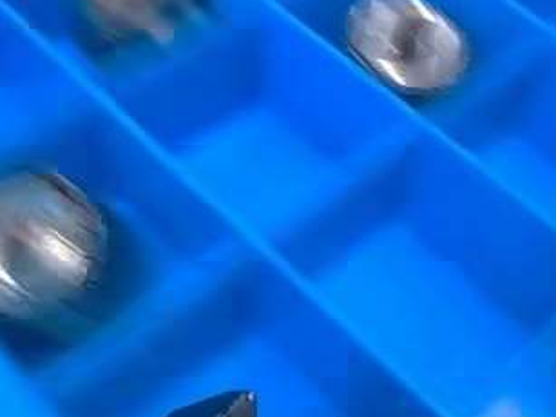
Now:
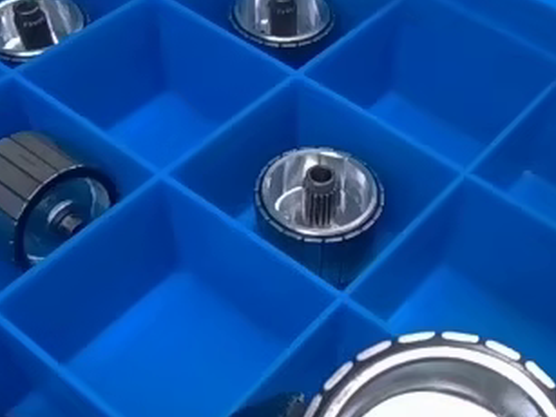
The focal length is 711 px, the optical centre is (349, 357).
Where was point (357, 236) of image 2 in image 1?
[442, 87]
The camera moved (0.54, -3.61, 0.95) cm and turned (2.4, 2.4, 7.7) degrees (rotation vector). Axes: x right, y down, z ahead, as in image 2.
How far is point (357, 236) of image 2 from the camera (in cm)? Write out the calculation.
Match in image 1: (442, 87)
Lens distortion: small
With the camera's turn undone = (442, 87) rotated by (-2.4, -2.4, -7.7) degrees = (376, 114)
Parallax in y = 114 - 236 = -122 px
Pixels from centre = 114 - 357 = -243 px
Depth = (focal length · move down - pixels from centre · move ahead) / parallax = (711 · (-3.61) - (-243) · 0.95) / (-122) = (-2566.71 - (-230.85)) / (-122) = -2335.86 / (-122) = 19.1 cm
